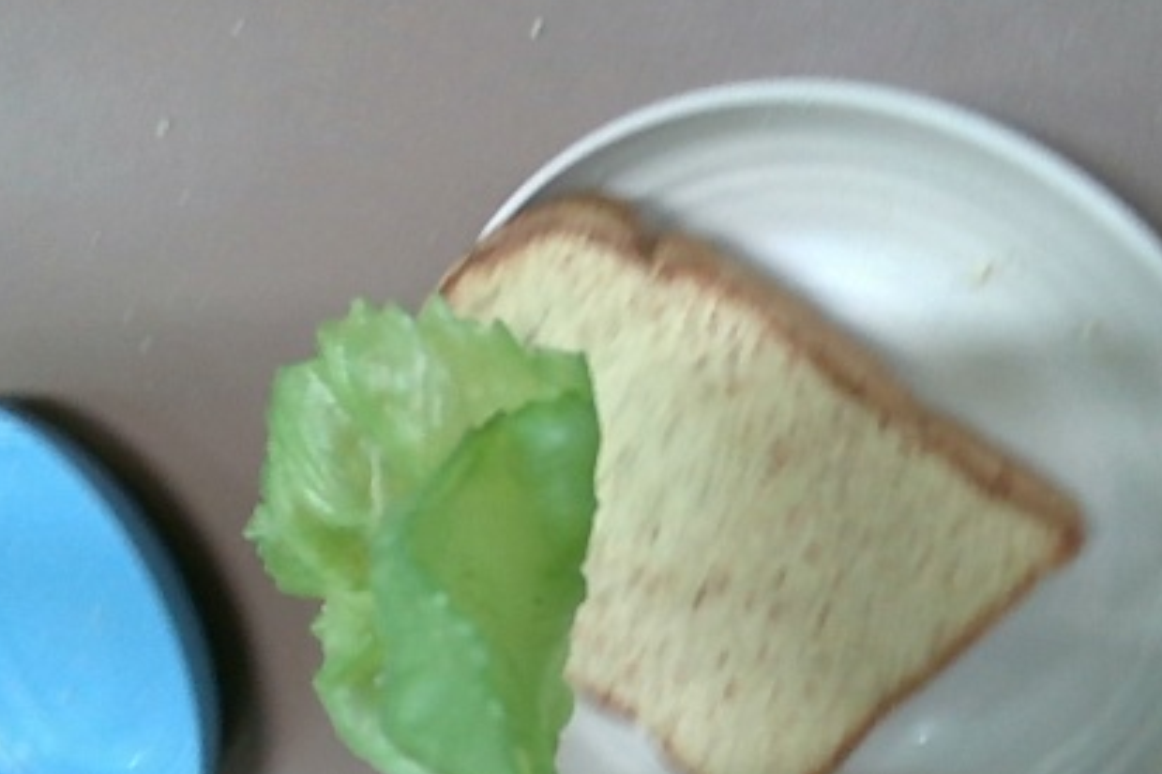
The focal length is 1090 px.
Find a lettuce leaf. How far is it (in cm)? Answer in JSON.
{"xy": [434, 553], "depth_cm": 13.1}
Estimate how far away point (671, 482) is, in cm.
24.4
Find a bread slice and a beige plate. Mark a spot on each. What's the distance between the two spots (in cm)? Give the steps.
Bread slice: pixel (780, 541), depth ~ 24.0 cm
Beige plate: pixel (1160, 626), depth ~ 22.3 cm
Gap across the image ~ 7.8 cm
Depth gap = 24.0 - 22.3 = 1.7 cm
Distance = sqrt(gap across the image**2 + depth gap**2) = sqrt(7.8**2 + 1.7**2) = 8.0 cm
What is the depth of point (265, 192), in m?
0.32
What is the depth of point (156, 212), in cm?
34.0
